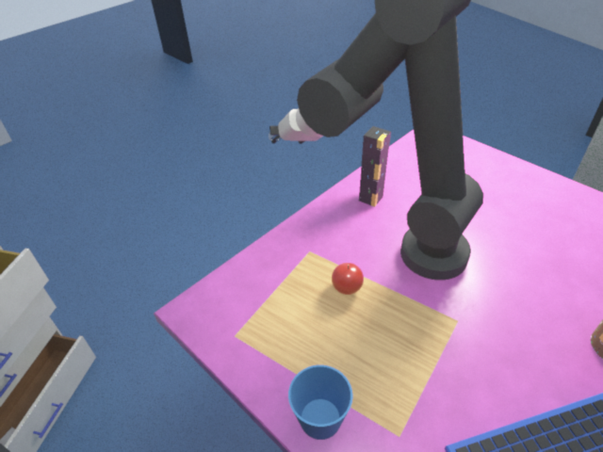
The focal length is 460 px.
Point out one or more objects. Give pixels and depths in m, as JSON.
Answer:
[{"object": "cup", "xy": [320, 400], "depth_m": 0.716}, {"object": "box", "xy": [374, 165], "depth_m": 0.970}]

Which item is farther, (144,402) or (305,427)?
(144,402)

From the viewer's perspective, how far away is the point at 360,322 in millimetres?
822

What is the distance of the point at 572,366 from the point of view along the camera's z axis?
749mm

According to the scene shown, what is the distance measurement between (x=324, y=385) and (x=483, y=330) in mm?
308

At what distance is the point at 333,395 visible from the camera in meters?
0.702

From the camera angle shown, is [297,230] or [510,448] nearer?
[510,448]

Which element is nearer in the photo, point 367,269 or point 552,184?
point 367,269

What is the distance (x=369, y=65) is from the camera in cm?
68.8

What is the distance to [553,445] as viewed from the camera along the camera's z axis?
0.649 metres

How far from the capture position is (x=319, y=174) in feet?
8.184

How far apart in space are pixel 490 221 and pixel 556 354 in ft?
1.059

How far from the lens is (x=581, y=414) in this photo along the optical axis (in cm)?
67.6

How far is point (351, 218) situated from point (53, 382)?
3.837 feet

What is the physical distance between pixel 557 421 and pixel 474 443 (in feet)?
0.429

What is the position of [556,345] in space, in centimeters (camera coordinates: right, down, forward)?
(43.0, 20.1, 77.9)

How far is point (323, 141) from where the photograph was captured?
272.3 centimetres

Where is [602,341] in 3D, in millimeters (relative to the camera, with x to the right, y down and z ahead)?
(484, 186, 742)
